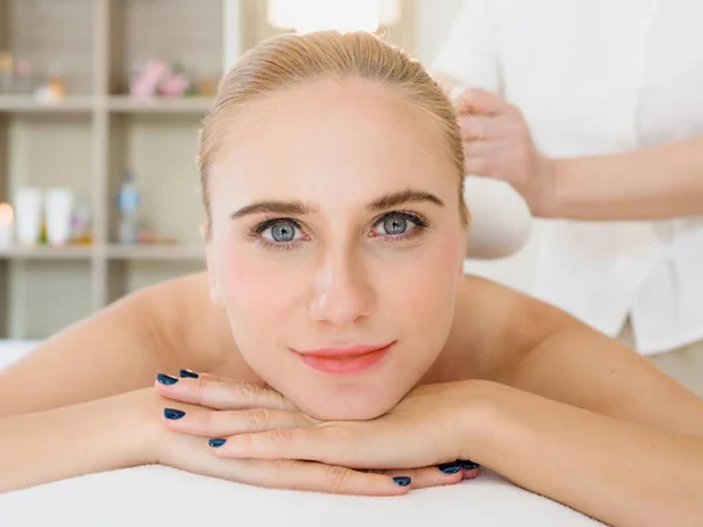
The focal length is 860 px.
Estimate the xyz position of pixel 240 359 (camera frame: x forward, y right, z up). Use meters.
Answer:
(1.26, -0.16, -0.14)

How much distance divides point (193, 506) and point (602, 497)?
0.37 m

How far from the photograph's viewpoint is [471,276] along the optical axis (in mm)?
1360

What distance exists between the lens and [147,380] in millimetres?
1167

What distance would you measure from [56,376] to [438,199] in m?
0.54

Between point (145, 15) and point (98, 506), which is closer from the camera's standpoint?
point (98, 506)

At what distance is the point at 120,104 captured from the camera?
378 cm

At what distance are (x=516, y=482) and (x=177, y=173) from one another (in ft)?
11.4

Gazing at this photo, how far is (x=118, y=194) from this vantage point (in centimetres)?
395

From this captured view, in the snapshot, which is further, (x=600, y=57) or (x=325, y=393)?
(x=600, y=57)

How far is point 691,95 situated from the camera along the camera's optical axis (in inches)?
59.0

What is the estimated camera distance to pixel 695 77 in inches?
58.8

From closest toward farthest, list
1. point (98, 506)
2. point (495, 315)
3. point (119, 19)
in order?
point (98, 506) < point (495, 315) < point (119, 19)

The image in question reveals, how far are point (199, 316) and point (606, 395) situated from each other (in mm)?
597

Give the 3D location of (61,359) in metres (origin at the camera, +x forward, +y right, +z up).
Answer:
(1.11, -0.37, -0.12)

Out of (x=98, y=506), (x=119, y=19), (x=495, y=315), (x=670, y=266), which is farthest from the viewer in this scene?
(x=119, y=19)

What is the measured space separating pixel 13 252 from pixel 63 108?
68 cm

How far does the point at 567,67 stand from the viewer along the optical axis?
161 centimetres

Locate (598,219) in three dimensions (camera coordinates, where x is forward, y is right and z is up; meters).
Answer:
(1.46, 0.42, 0.08)

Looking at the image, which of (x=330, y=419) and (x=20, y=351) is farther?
(x=20, y=351)

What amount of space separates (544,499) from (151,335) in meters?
0.62

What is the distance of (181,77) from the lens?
3.94 metres

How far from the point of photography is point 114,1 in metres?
3.90
